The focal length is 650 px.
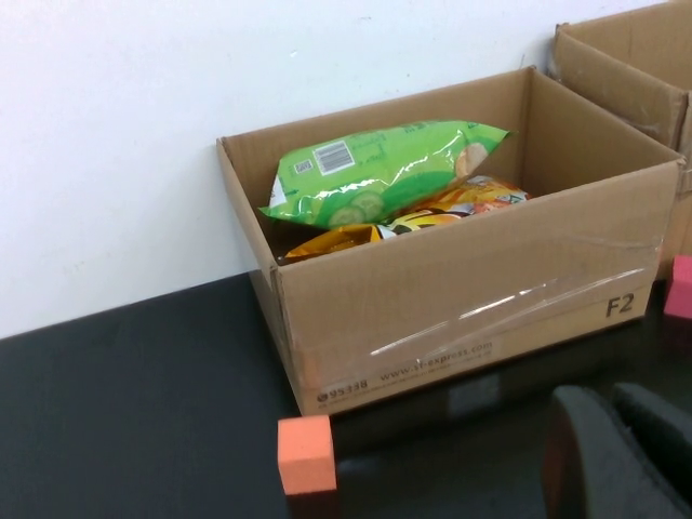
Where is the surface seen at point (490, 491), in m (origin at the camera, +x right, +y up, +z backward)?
(0.102, -0.154, -0.453)

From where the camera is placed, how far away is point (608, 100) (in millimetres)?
582

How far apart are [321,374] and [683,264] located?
0.34m

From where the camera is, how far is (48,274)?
24.05 inches

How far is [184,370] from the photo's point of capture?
22.59 inches

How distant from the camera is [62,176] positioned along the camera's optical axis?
1.851 feet

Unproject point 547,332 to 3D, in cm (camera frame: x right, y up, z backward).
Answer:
(16.9, -5.3, -53.9)

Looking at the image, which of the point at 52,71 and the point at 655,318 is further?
the point at 655,318

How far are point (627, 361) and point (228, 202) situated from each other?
1.253 feet

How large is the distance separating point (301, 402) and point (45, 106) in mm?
312

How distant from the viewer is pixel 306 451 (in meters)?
0.45

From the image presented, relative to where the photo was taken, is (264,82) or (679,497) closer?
(679,497)

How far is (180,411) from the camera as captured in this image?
21.09 inches

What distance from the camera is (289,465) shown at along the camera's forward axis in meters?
0.45

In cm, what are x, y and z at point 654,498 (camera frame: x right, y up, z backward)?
(3.7, -2.7, -7.7)

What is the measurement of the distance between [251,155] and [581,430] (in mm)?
526

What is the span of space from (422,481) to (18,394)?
35.3 centimetres

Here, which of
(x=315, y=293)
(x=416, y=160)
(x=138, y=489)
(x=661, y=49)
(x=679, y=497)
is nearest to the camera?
(x=679, y=497)

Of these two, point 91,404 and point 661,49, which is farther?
point 661,49

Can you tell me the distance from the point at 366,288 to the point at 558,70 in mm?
349

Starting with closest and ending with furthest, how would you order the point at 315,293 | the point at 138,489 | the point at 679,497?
the point at 679,497
the point at 315,293
the point at 138,489

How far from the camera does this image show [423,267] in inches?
17.71

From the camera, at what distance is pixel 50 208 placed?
57.7 centimetres
